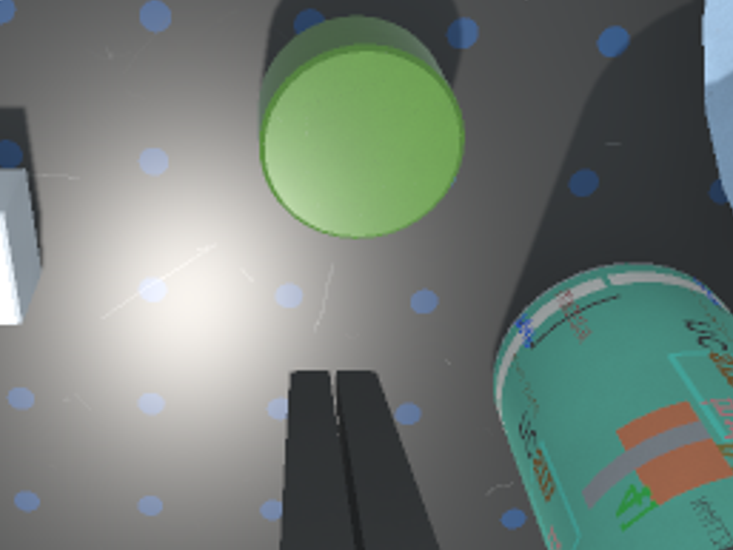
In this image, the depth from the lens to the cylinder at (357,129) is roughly 23.6 centimeters.
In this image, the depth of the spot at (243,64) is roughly 25.4 centimeters.
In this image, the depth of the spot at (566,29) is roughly 25.8 centimeters.
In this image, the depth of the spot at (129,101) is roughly 25.5 centimeters.
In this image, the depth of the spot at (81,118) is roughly 25.6 centimeters.
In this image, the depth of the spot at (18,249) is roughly 24.8 centimeters.
